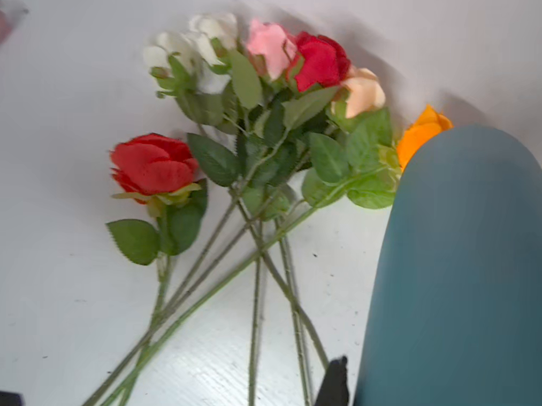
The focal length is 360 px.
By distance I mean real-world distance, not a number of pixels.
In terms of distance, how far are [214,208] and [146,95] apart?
0.473ft

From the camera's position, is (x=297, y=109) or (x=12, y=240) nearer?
(x=297, y=109)

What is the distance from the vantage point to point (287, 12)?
398 mm

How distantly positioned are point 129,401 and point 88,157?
232mm

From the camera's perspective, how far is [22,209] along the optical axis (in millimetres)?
455

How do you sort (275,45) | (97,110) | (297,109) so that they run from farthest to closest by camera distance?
1. (97,110)
2. (275,45)
3. (297,109)

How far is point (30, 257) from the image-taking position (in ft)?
1.46

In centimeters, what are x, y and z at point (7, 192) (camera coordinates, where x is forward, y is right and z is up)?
(46.3, -26.5, 1.5)

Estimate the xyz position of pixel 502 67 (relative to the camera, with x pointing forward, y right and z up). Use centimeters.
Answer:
(32.1, 23.9, 13.3)

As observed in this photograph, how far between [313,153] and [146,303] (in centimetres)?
21.3

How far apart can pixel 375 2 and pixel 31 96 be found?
1.292ft

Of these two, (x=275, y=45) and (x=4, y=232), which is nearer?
(x=275, y=45)

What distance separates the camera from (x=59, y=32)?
47.5 cm

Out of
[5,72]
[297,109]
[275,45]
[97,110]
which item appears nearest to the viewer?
[297,109]

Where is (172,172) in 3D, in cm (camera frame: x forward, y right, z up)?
(36.7, -8.5, 2.8)

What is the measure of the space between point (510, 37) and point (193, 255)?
39.1 cm

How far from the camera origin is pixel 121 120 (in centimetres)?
43.8

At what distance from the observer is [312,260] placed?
0.36 metres

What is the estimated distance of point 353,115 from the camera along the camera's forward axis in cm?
32.8

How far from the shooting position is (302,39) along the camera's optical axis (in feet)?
1.04

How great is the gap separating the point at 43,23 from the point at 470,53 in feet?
1.60

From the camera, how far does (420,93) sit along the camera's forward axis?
0.34 metres

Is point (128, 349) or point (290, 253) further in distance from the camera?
point (128, 349)
